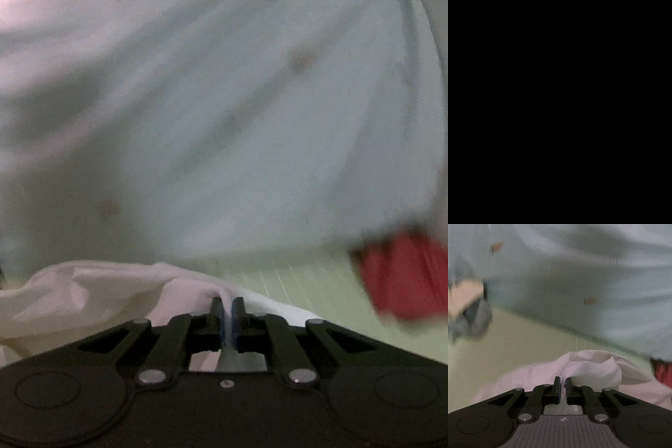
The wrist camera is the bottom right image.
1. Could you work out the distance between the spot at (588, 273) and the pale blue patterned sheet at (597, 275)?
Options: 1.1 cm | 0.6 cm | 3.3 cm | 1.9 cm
3.3 cm
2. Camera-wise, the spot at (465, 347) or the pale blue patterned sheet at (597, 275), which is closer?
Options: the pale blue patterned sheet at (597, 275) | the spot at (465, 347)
the spot at (465, 347)
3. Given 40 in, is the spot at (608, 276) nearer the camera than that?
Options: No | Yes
Yes
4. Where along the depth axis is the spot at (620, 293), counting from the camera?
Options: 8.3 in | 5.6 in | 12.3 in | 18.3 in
18.3 in
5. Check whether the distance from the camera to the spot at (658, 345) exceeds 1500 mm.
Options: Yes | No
No
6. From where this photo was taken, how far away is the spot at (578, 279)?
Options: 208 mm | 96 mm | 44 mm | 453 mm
453 mm
